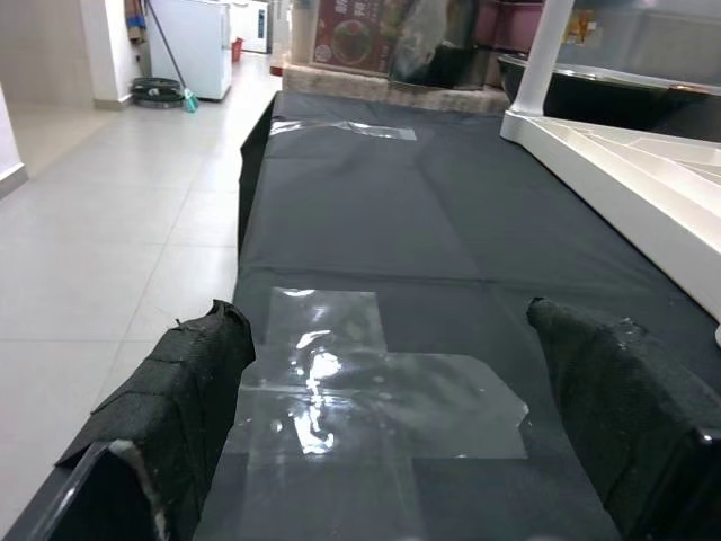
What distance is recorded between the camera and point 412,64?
105.8 cm

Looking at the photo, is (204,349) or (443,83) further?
(443,83)

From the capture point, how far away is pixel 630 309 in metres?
0.28

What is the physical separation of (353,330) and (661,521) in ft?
0.55

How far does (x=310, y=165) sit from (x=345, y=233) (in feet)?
0.45

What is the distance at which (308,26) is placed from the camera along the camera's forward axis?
1.04 metres

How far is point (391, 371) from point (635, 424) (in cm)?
13.8

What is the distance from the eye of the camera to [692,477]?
6.1cm

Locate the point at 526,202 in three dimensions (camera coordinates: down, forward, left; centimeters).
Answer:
(-6.4, 42.5, -14.5)

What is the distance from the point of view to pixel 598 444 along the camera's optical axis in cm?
7.9

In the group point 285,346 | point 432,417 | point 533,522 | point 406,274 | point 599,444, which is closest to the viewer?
point 599,444

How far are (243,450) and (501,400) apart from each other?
106 millimetres

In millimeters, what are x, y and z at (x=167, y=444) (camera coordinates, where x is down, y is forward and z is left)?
(24, 66, 28)

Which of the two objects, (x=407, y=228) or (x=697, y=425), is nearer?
(x=697, y=425)

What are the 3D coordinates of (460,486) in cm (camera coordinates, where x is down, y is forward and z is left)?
(7.2, 15.8, -3.1)

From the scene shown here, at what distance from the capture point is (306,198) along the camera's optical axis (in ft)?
1.18

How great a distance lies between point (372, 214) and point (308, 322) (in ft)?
0.48

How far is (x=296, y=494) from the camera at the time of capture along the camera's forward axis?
0.483ft

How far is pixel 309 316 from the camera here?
23.2 cm

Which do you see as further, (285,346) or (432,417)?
(285,346)

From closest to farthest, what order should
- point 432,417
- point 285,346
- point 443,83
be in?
1. point 432,417
2. point 285,346
3. point 443,83

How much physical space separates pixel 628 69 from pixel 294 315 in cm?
79.7

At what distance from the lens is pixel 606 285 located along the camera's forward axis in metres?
0.31
